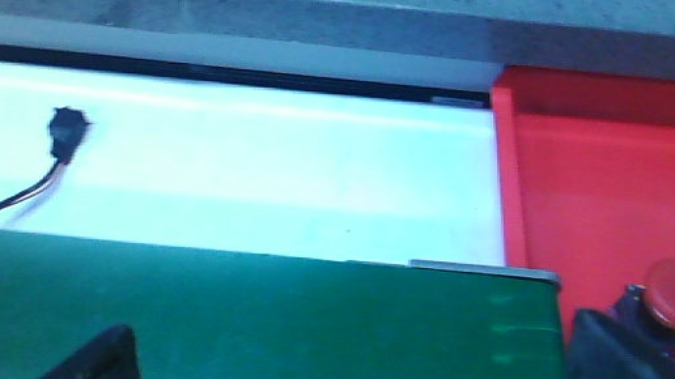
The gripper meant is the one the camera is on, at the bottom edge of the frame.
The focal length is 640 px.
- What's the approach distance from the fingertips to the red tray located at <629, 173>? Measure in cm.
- about 33.6 centimeters
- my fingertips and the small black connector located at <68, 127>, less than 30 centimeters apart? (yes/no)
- no
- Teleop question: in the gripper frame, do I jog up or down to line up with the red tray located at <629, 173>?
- down
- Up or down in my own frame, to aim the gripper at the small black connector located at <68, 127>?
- down
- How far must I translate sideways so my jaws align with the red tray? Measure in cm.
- 19.3 centimeters right
